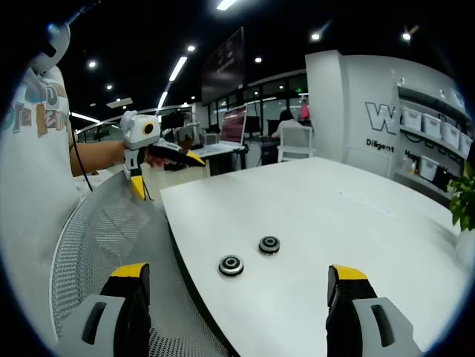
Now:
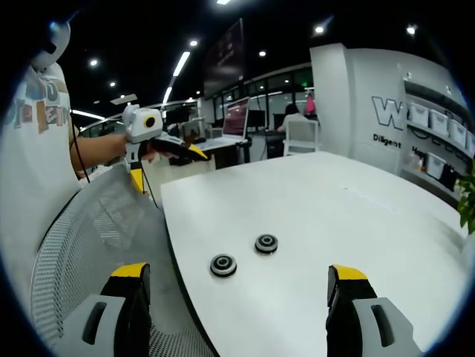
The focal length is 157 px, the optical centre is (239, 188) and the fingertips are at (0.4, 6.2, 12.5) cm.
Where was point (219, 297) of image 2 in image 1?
[228, 294]
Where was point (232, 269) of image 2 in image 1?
[240, 269]
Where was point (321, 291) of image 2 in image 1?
[322, 290]
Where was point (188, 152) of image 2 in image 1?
[186, 158]
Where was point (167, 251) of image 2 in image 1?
[171, 254]
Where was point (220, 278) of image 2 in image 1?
[229, 277]
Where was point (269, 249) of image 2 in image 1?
[272, 249]
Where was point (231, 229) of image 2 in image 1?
[235, 232]
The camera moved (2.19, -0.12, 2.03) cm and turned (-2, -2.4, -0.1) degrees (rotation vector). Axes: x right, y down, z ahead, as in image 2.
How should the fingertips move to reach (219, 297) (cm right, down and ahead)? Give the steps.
Match in image 1: (228, 294)
Lens distortion: too large to triangulate
Estimated depth: about 19.2 cm
Right of the camera: about -3.0 cm
Down from the camera: about 16.2 cm
From the fingertips = (right, down, depth) - fingertips = (-3.0, 16.2, 19.2) - (0.4, 6.2, 12.5) = (-3.4, 10.0, 6.7) cm
Between the fingers? no
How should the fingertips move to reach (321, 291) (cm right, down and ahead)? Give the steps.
Match in image 1: (322, 290)
Lens distortion: too large to triangulate
Estimated depth: about 18.1 cm
Right of the camera: about 12.8 cm
Down from the camera: about 16.0 cm
From the fingertips = (right, down, depth) - fingertips = (12.8, 16.0, 18.1) - (0.4, 6.2, 12.5) = (12.4, 9.8, 5.6) cm
Between the fingers? no
